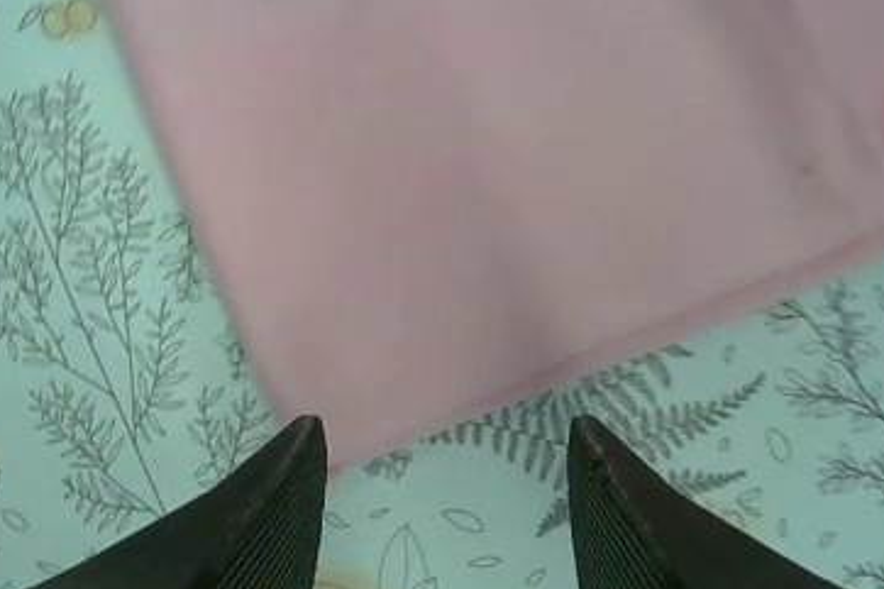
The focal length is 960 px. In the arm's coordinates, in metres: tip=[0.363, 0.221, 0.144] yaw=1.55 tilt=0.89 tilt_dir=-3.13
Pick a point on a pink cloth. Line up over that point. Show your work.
Pink cloth: at (553, 40)
Where the gripper would land: (467, 389)
Gap right in the image ≈ 0.024 m
Gap up in the image ≈ 0.099 m
Image right, in the arm's axes = (cos(yaw), sin(yaw)) = (cos(1.55), sin(1.55)) = (0.021, 1.000)
Image up, in the arm's axes = (-sin(yaw), cos(yaw)) = (-1.000, 0.021)
Move = gap right · image right + gap up · image up = 0.024 · (0.021, 1.000) + 0.099 · (-1.000, 0.021) = (-0.098, 0.026) m
Goal = tip + move = (0.363, 0.221) + (-0.098, 0.026) = (0.265, 0.247) m
Length of the move = √((-0.098)² + 0.026²) = 0.101 m
Lined up before moving (within 0.02 m)? 0.101 ≥ 0.02, so no
